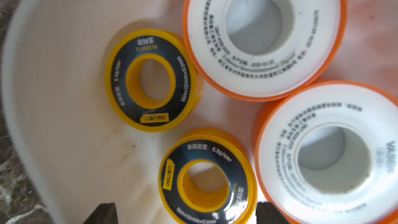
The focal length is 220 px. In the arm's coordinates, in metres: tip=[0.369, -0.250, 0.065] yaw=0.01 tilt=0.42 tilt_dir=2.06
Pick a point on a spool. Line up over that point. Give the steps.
Spool: pixel (207, 181)
Where the gripper would land: (200, 163)
Gap right in the image ≈ 0.004 m
Gap up in the image ≈ -0.010 m
Image right, in the arm's axes = (cos(yaw), sin(yaw)) = (cos(0.01), sin(0.01)) = (1.000, 0.010)
Image up, in the arm's axes = (-sin(yaw), cos(yaw)) = (-0.010, 1.000)
Move = gap right × image right + gap up × image up = 0.004 × (1.000, 0.010) + (-0.010) × (-0.010, 1.000) = (0.004, -0.010) m
Goal = tip + move = (0.369, -0.250) + (0.004, -0.010) = (0.373, -0.260) m
Distance to move = √(0.004² + (-0.010)²) = 0.011 m
Lined up before the move (within 0.02 m)? 0.011 < 0.02, so yes
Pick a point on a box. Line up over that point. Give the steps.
Box: pixel (33, 81)
Where the gripper would land: (200, 163)
Gap right in the image ≈ -0.064 m
Gap up in the image ≈ 0.053 m
Image right, in the arm's axes = (cos(yaw), sin(yaw)) = (cos(0.01), sin(0.01)) = (1.000, 0.010)
Image up, in the arm's axes = (-sin(yaw), cos(yaw)) = (-0.010, 1.000)
Move = gap right × image right + gap up × image up = -0.064 × (1.000, 0.010) + 0.053 × (-0.010, 1.000) = (-0.065, 0.052) m
Goal = tip + move = (0.369, -0.250) + (-0.065, 0.052) = (0.304, -0.198) m
Distance to move = √((-0.065)² + 0.052²) = 0.083 m
Lined up before the move (within 0.02 m)? 0.083 ≥ 0.02, so no
